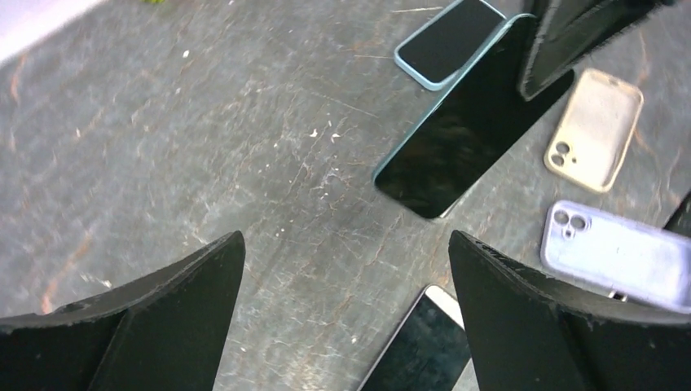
Of the two candidates, the pale blue case at (473, 60) and the blue-edged phone at (442, 49), the one nearest the TCP is the pale blue case.
Compared with the fingertips, the black phone at (481, 118) sits off to the side by 0.090 m right.
The black phone at (481, 118) appears at a camera distance of 0.235 m.
